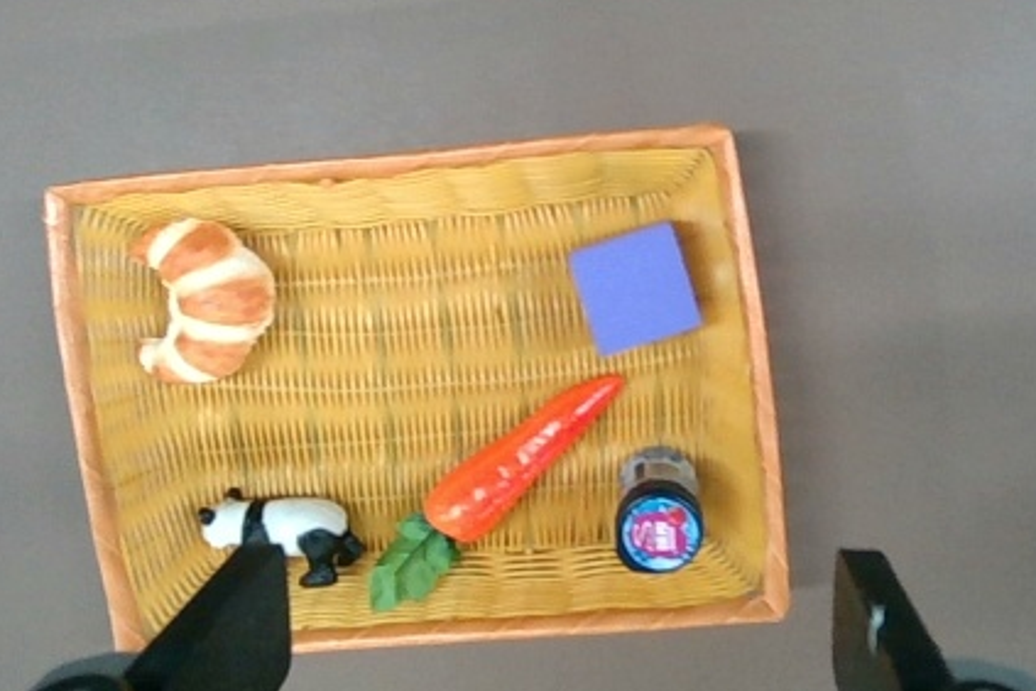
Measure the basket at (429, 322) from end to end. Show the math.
Physical size ~ 39.9 cm
Endpoints: (76, 433), (768, 368)
Apparent size = sqrt((768 - 76)**2 + (433 - 368)**2) = 695 px
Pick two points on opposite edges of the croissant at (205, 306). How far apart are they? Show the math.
Physical size ~ 9.6 cm
Endpoints: (198, 220), (212, 381)
Apparent size = sqrt((212 - 198)**2 + (381 - 220)**2) = 162 px
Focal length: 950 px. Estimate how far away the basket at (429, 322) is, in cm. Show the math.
Distance from the camera = focal length * physical size / apparent size = 950 * 39.9 / 695 = 54.5 cm
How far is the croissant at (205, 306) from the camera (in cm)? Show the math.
Distance from the camera = focal length * physical size / apparent size = 950 * 9.6 / 162 = 56.3 cm
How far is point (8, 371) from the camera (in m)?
0.607
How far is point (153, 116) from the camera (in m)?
0.597
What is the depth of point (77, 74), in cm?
59.6
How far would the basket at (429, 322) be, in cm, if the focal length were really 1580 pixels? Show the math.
Distance from the camera = focal length * physical size / apparent size = 1580 * 39.9 / 695 = 90.7 cm
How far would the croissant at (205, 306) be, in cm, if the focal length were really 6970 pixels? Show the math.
Distance from the camera = focal length * physical size / apparent size = 6970 * 9.6 / 162 = 413.0 cm
